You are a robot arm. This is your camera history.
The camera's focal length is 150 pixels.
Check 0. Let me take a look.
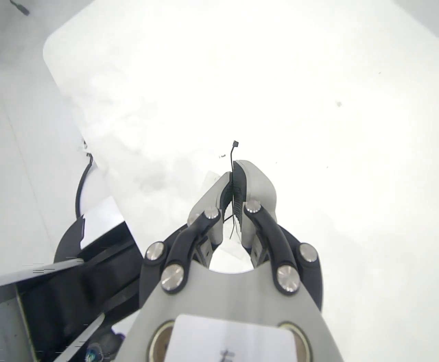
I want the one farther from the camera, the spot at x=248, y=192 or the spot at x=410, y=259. The spot at x=410, y=259 is the more distant one.
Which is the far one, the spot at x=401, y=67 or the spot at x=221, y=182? The farther one is the spot at x=401, y=67.
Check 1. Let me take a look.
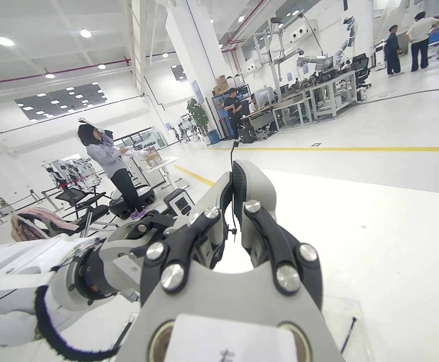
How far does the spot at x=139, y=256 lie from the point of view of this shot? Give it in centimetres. 14.7cm.
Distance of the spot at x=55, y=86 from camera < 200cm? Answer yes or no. No.
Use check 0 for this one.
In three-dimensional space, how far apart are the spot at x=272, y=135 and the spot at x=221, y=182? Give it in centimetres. roughly 17.9cm
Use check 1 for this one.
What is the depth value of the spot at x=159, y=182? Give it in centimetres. I'd say 361.1cm.
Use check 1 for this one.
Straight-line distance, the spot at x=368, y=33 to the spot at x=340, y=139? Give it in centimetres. 435.6cm
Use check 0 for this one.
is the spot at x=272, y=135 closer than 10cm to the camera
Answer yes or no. No.
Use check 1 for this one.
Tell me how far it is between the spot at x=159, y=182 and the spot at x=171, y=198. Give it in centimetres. Roughly 374.4cm in a straight line.
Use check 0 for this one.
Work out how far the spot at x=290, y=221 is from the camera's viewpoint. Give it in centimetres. 23.7cm from the camera.
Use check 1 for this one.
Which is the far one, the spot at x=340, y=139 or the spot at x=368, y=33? My answer is the spot at x=368, y=33.
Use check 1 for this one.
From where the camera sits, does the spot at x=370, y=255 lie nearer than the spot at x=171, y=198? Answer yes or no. No.
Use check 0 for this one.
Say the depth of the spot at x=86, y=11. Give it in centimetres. It's about 34.2cm away.
